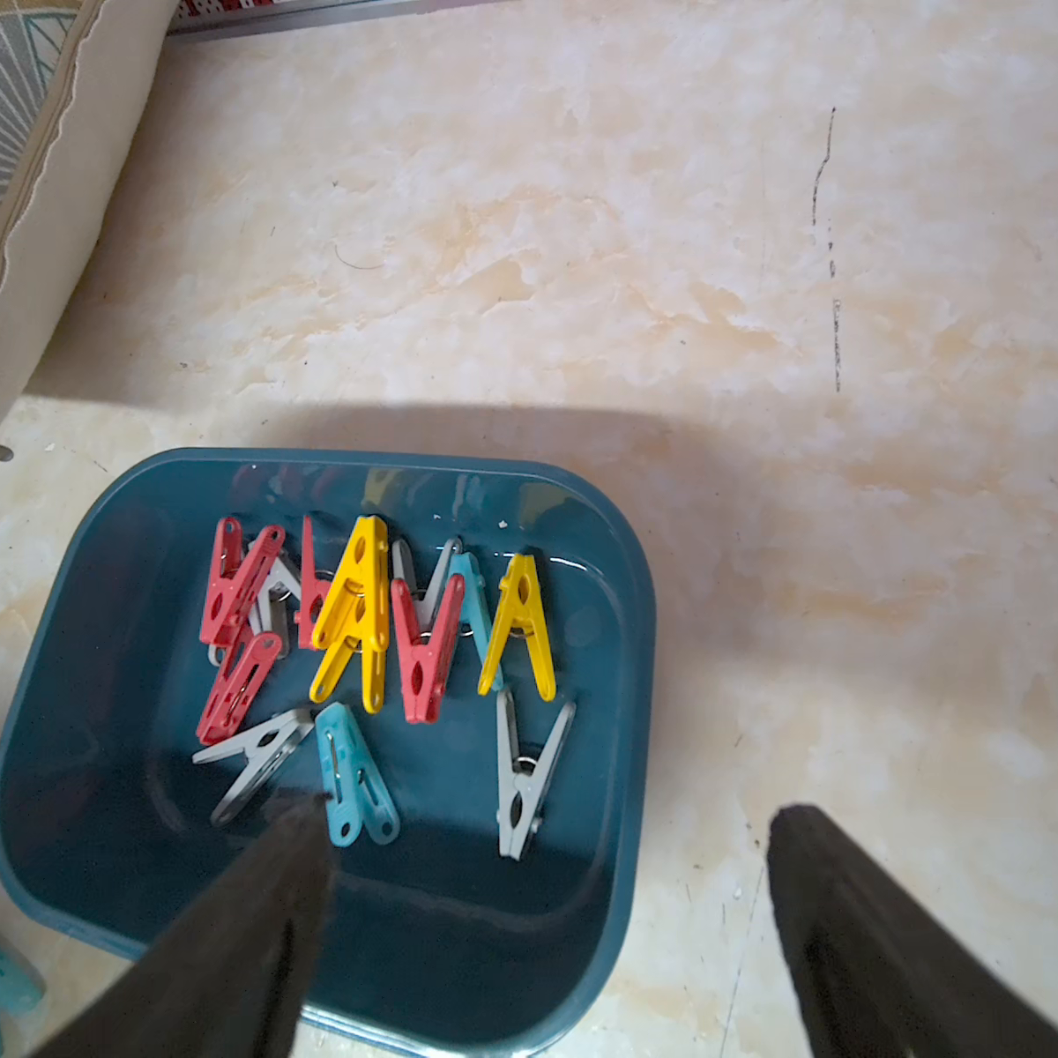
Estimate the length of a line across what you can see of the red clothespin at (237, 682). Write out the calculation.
Real span: about 5.5 cm
Endpoints: (205, 744), (263, 632)
Apparent span = sqrt((263 - 205)^2 + (744 - 632)^2) = 126 px
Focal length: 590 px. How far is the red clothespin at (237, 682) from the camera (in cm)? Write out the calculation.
Distance = focal length * real span / apparent span = 590 * 5.5 / 126 = 25.8 cm
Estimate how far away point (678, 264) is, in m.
0.29
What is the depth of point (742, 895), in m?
0.21
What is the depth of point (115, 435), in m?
0.36
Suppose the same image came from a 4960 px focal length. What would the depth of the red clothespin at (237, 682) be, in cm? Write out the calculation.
Distance = focal length * real span / apparent span = 4960 * 5.5 / 126 = 216.5 cm
